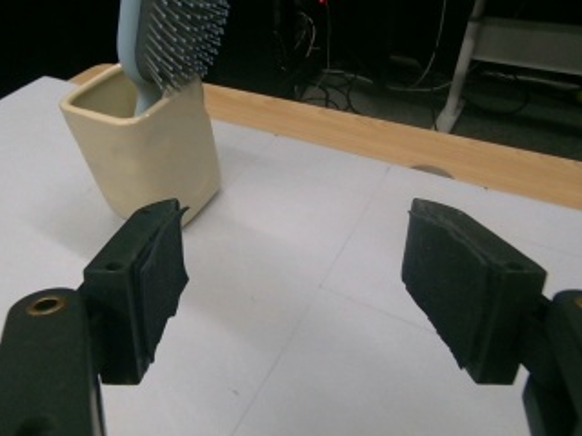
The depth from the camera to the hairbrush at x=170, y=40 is 232 mm.
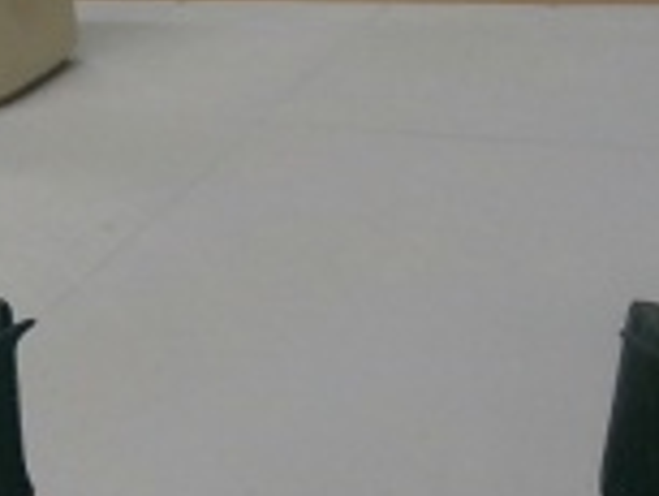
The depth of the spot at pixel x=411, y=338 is 234 mm.
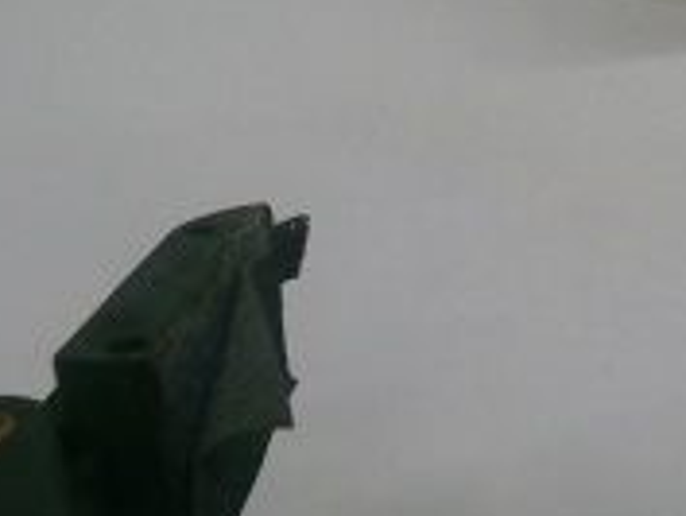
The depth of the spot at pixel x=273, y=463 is 155 mm.
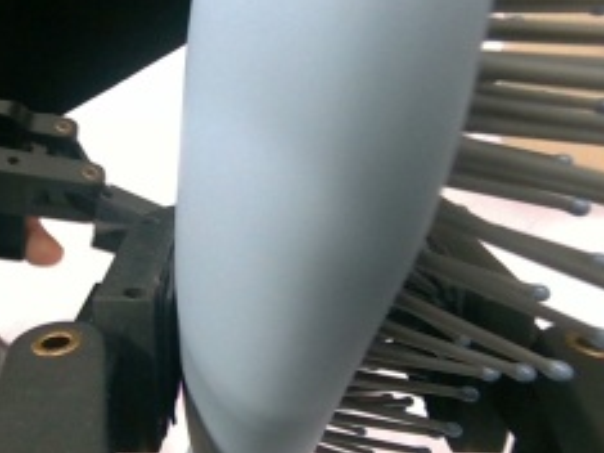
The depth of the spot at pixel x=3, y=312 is 317 mm.
